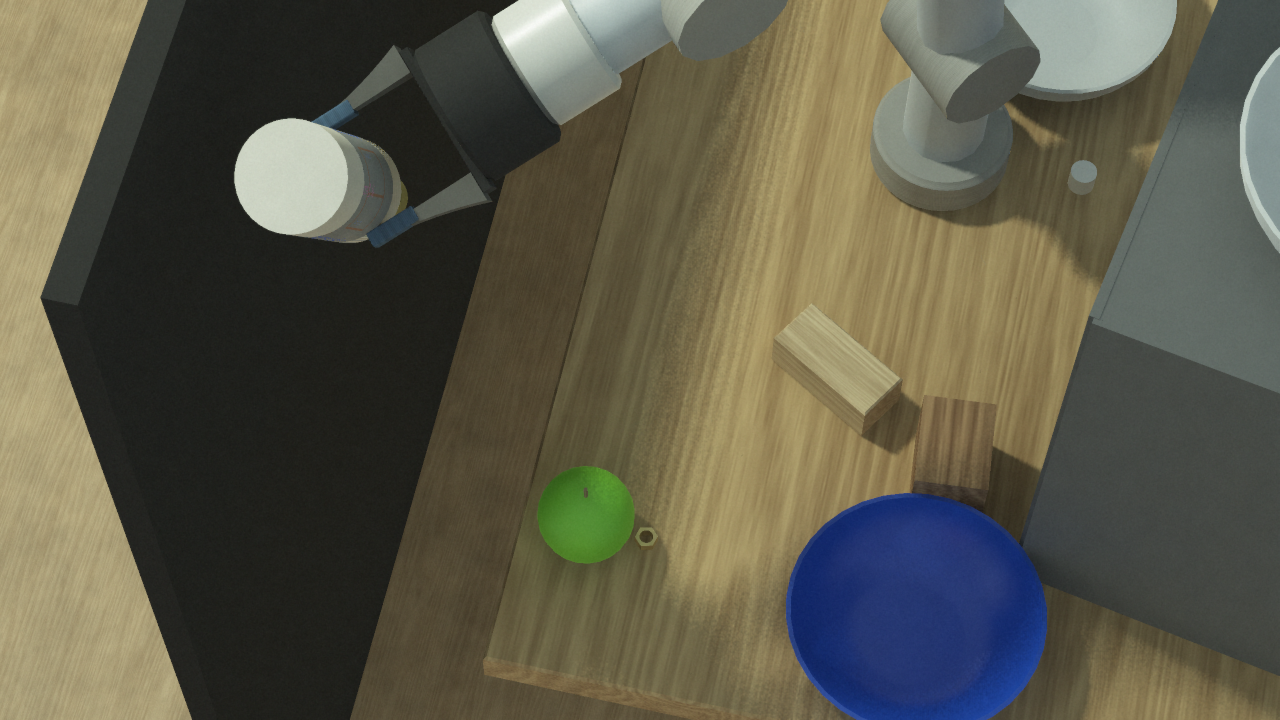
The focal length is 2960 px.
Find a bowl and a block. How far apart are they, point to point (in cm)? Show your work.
Bowl: pixel (916, 611), depth ≈ 187.0 cm
Block: pixel (836, 369), depth ≈ 191.6 cm
Gap across the image ≈ 16.0 cm
Depth gap = 191.6 - 187.0 = 4.6 cm
Total distance = √(gap across the image² + depth gap²) = √(16.0² + 4.6²) = 16.6 cm
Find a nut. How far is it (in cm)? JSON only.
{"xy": [646, 532], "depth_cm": 189.4}
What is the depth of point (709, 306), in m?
1.973
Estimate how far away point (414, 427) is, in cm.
262.1
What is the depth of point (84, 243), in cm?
152.7
